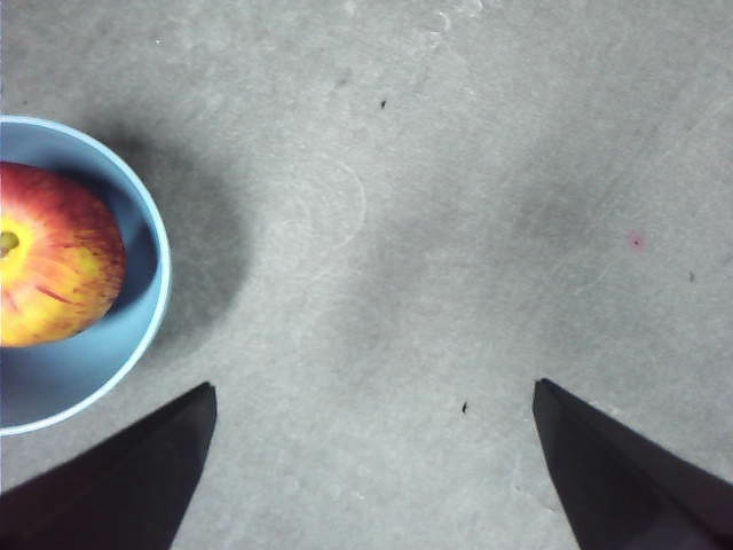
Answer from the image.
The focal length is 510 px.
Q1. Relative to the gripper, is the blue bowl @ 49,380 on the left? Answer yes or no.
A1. yes

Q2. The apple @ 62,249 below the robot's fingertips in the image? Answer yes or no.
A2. no

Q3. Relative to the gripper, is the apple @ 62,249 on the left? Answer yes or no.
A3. yes

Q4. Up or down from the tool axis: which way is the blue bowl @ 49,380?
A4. down

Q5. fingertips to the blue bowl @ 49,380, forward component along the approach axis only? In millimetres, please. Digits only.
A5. 84

